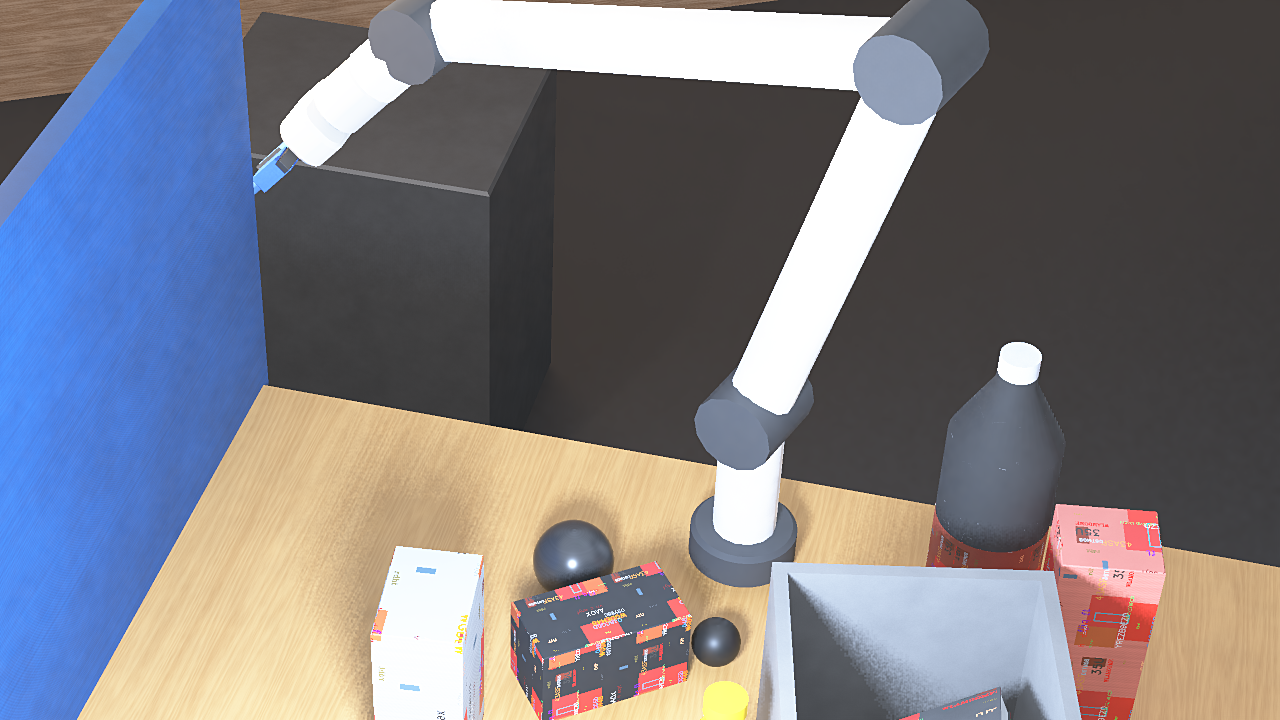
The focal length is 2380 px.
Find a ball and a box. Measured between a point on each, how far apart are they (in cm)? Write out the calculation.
Ball: pixel (716, 642), depth ≈ 187.7 cm
Box: pixel (430, 637), depth ≈ 167.8 cm
Offset in the image plane ≈ 21.0 cm
Depth offset = 187.7 − 167.8 = 19.9 cm
Distance = √(offset in the image plane² + depth offset²) = √(21.0² + 19.9²) = 28.9 cm
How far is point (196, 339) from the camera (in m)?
1.954
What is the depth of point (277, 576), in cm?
196.3
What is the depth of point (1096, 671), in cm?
176.5
